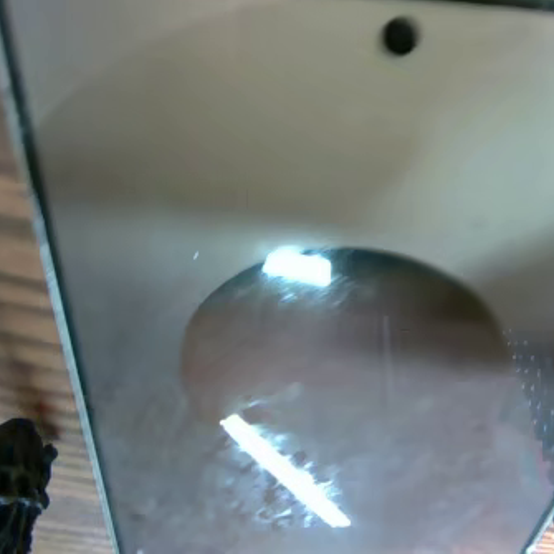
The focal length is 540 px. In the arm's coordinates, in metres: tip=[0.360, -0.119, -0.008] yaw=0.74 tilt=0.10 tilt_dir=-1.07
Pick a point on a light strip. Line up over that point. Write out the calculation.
Light strip: pixel (295, 478)
Going straight down, the gripper lands at: (300, 447)
Offset right in the image ≈ -0.001 m
Offset up in the image ≈ -0.004 m
Image right, in the arm's axes = (cos(yaw), sin(yaw)) = (cos(0.74), sin(0.74)) = (0.738, 0.674)
Image up, in the arm's axes = (-sin(yaw), cos(yaw)) = (-0.674, 0.738)
Move = offset right · image right + offset up · image up = -0.001 · (0.738, 0.674) + (-0.004) · (-0.674, 0.738) = (0.002, -0.004) m
Goal = tip + move = (0.360, -0.119) + (0.002, -0.004) = (0.362, -0.123) m
Length of the move = √(0.002² + (-0.004)²) = 0.004 m
Already lined up (within 0.02 m)? 0.004 < 0.02, so yes
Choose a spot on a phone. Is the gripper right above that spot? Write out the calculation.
Phone: pixel (391, 176)
Going straight down, the gripper lands at: (300, 447)
Offset right in the image ≈ 0.010 m
Offset up in the image ≈ 0.053 m
Image right, in the arm's axes = (cos(yaw), sin(yaw)) = (cos(0.74), sin(0.74)) = (0.738, 0.674)
Image up, in the arm's axes = (-sin(yaw), cos(yaw)) = (-0.674, 0.738)
Move = offset right · image right + offset up · image up = 0.010 · (0.738, 0.674) + 0.053 · (-0.674, 0.738) = (-0.028, 0.046) m
Goal = tip + move = (0.360, -0.119) + (-0.028, 0.046) = (0.332, -0.073) m
Length of the move = √((-0.028)² + 0.046²) = 0.054 m
Lined up (within 0.02 m)? 0.054 ≥ 0.02, so no
